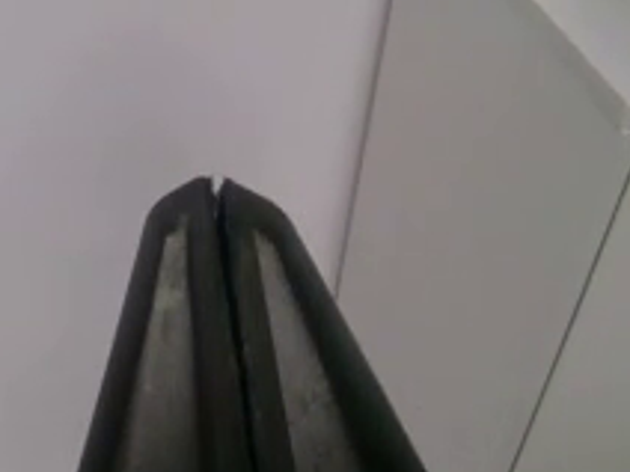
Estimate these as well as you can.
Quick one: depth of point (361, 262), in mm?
~634 millimetres.
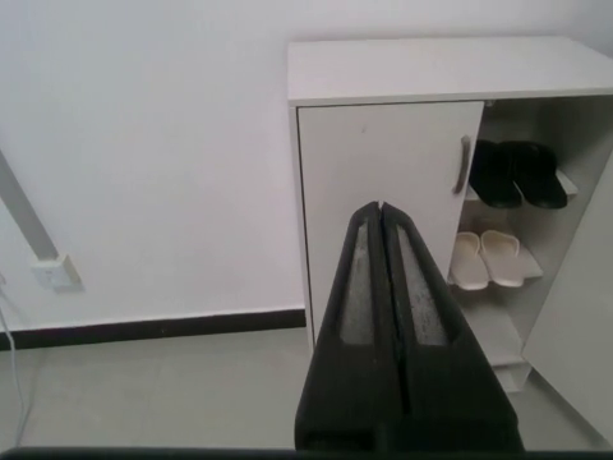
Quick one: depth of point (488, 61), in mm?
~541 millimetres.
